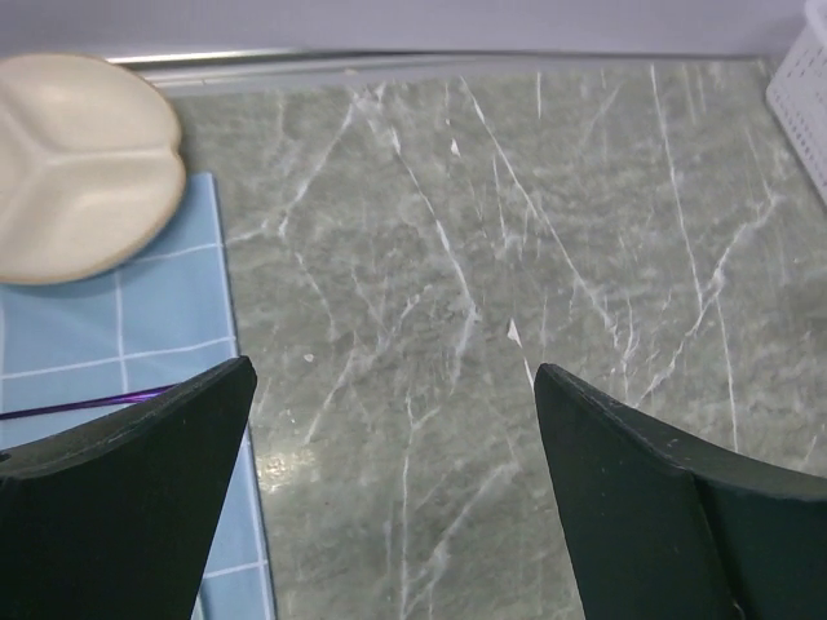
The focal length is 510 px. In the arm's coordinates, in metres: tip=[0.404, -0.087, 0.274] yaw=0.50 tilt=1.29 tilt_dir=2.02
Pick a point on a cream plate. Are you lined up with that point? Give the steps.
Cream plate: at (71, 160)
Spot straight below the gripper: (346, 467)
Error right in the picture ≈ -0.236 m
Error up in the picture ≈ 0.221 m
Picture right, in the arm's axes = (cos(yaw), sin(yaw)) = (cos(0.50), sin(0.50)) = (0.878, 0.479)
Picture up, in the arm's axes = (-sin(yaw), cos(yaw)) = (-0.479, 0.878)
Move = error right × picture right + error up × picture up = -0.236 × (0.878, 0.479) + 0.221 × (-0.479, 0.878) = (-0.313, 0.081) m
New position = tip + move = (0.404, -0.087) + (-0.313, 0.081) = (0.091, -0.006) m
Distance to move = √((-0.313)² + 0.081²) = 0.323 m
Lined up (within 0.02 m)? 0.323 ≥ 0.02, so no
